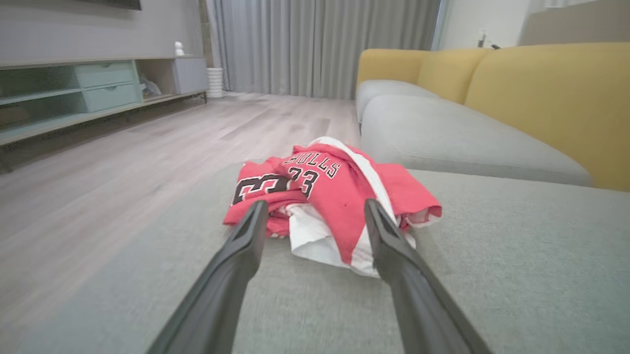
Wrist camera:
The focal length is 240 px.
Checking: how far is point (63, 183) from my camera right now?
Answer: 109.2 centimetres.
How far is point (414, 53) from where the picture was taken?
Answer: 250.0 centimetres.
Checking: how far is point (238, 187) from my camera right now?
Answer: 29.3 centimetres.
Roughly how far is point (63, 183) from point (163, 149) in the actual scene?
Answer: 51.0 centimetres.
